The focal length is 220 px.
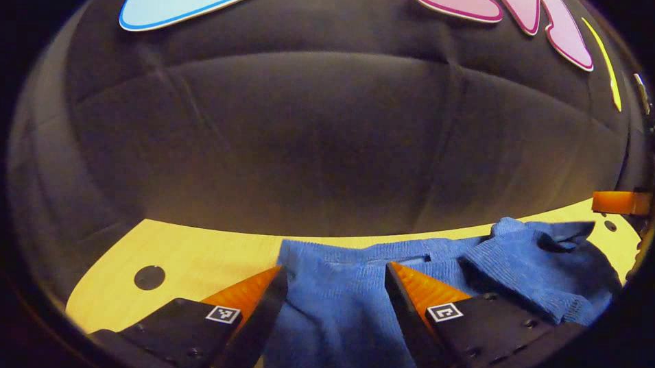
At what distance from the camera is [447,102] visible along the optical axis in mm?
171

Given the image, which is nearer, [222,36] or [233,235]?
[222,36]

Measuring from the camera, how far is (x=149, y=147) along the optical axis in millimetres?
218

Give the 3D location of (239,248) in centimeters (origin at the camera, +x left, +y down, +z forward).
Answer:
(12.6, 10.6, 28.3)

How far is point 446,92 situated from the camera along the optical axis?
0.17 metres

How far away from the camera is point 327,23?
13.6 centimetres

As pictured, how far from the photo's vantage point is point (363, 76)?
0.17 metres

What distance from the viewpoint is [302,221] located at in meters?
0.28

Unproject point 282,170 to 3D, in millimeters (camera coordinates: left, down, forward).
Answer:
(49, -16, 231)

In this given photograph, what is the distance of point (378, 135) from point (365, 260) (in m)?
0.17

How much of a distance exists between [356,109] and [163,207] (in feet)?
1.12

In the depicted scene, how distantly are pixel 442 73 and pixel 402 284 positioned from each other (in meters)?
0.20

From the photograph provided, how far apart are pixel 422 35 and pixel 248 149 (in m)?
0.21

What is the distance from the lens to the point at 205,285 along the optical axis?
21.9cm

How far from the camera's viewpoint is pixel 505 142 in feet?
0.61

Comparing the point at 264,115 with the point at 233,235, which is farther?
the point at 233,235

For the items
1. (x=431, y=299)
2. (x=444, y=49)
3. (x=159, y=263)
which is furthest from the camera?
(x=159, y=263)

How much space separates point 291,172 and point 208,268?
7.45 inches

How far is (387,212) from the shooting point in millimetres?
259

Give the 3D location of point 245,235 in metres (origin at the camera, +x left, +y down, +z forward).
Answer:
(0.124, 0.089, 0.307)

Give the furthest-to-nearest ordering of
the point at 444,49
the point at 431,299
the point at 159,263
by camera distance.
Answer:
the point at 159,263 > the point at 444,49 > the point at 431,299

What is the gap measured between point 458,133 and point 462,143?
0.01 metres

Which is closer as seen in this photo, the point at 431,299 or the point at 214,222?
the point at 431,299
